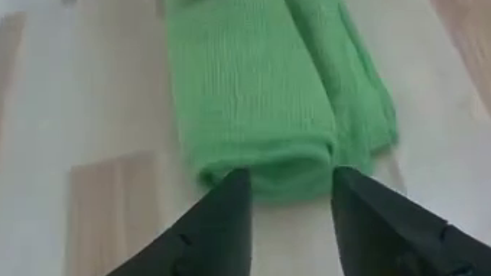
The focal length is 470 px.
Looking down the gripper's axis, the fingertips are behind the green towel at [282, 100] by 6.5cm.
